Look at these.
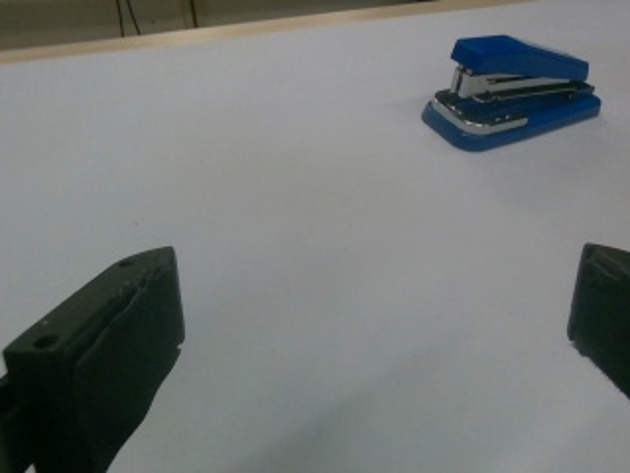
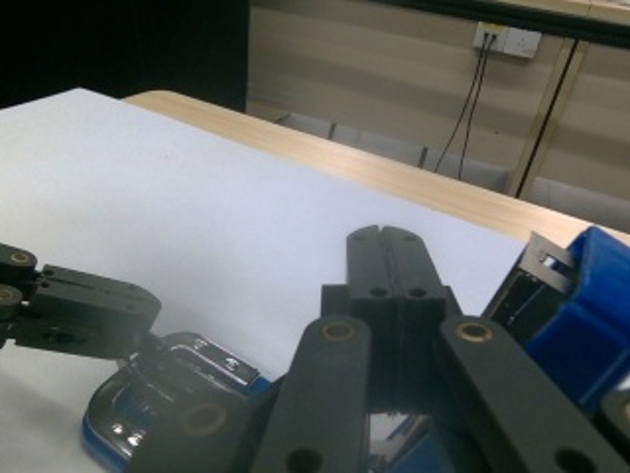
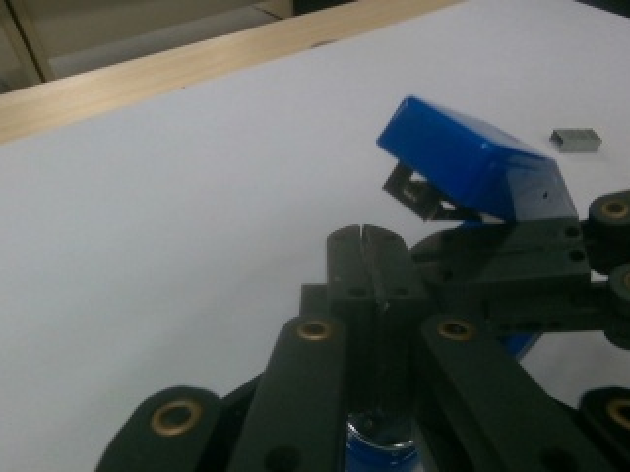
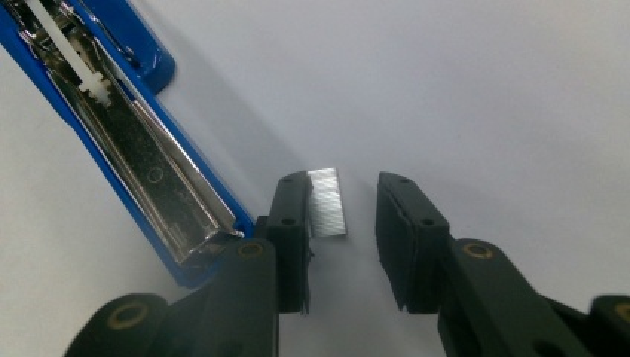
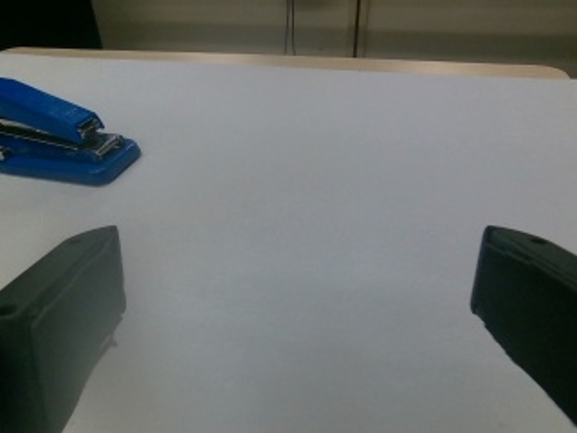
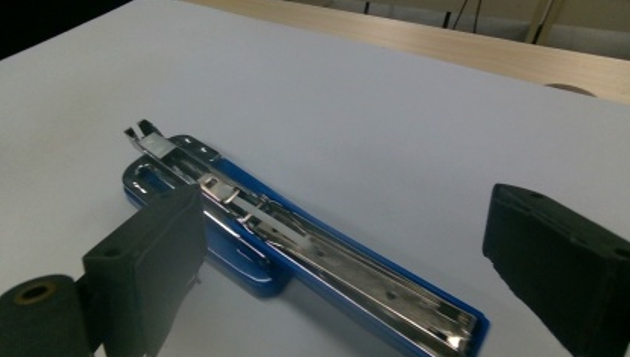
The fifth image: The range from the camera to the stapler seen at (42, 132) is 0.263 m.
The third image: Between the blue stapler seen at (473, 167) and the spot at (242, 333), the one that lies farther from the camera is the spot at (242, 333).
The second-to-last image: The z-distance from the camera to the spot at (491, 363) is 0.154 m.
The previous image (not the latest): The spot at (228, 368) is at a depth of 0.154 m.
